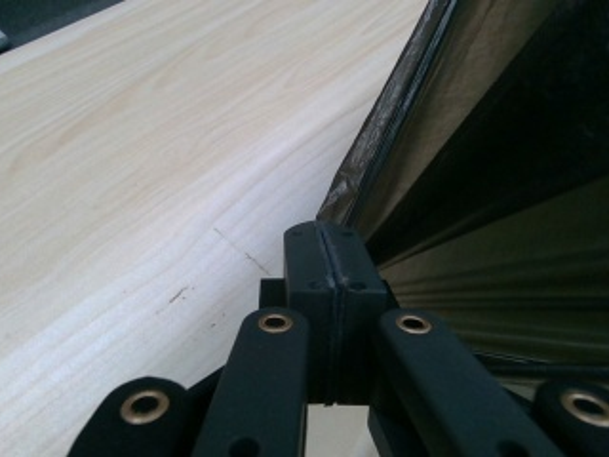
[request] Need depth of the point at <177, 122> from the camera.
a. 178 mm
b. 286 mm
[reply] b
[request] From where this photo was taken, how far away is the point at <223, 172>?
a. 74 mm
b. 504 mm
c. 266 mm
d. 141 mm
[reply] c
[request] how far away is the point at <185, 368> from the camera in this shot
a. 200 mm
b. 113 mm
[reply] a
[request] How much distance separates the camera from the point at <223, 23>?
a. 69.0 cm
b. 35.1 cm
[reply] b
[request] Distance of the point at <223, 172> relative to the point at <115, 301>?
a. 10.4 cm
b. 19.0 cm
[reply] a
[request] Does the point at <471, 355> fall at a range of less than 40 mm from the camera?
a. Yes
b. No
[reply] b
